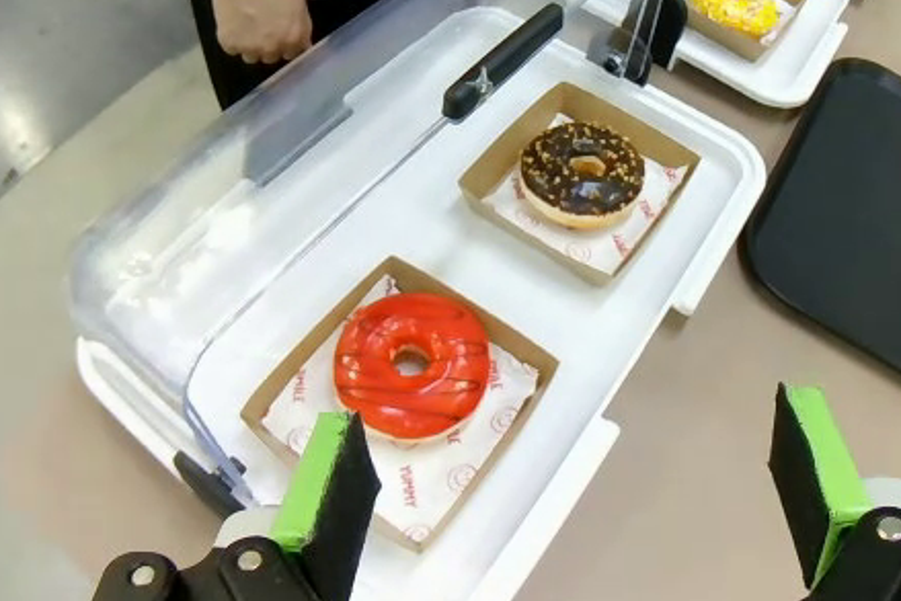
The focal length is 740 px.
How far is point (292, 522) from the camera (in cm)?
10.5
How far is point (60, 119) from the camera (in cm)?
156.3
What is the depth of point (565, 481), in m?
0.405
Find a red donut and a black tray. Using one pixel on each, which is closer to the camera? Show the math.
Red donut: at (432, 327), depth ≈ 43.4 cm
Black tray: at (891, 228), depth ≈ 58.6 cm
Comparison: 43.4 < 58.6
Answer: red donut
